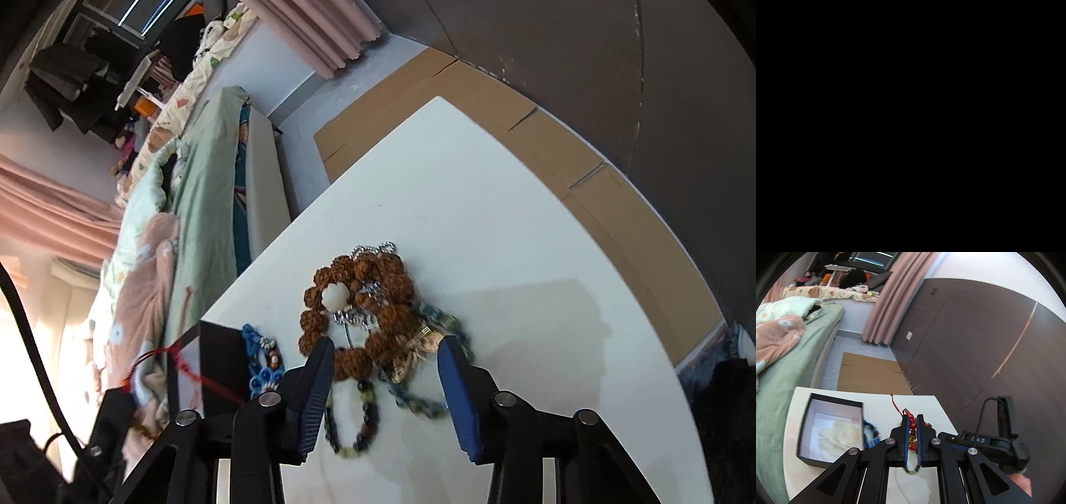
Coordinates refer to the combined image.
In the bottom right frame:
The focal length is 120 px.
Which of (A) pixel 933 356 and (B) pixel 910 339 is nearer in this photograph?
(A) pixel 933 356

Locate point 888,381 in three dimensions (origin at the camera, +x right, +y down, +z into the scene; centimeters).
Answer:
(-22.3, -5.4, 110.8)

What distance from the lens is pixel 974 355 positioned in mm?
648

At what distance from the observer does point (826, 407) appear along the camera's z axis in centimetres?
18.1

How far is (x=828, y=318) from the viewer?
1.877 ft

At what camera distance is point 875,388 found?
96.3 cm

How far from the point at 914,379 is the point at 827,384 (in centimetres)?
77.9

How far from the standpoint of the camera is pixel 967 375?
0.687m

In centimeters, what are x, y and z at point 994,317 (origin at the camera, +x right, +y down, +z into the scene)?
(51.1, -43.5, 51.4)

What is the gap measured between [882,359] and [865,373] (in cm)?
39.4

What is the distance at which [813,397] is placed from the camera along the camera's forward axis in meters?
0.156

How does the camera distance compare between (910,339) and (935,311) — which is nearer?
(935,311)

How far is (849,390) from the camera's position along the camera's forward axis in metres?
0.816

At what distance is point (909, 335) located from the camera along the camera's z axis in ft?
4.252

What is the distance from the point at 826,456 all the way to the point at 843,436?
0.174 ft

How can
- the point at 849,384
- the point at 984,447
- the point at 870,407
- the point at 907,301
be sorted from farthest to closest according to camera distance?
1. the point at 907,301
2. the point at 849,384
3. the point at 870,407
4. the point at 984,447

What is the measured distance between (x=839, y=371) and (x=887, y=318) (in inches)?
35.10

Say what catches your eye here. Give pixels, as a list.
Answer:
- pink blanket [775,339]
- bed [789,360]
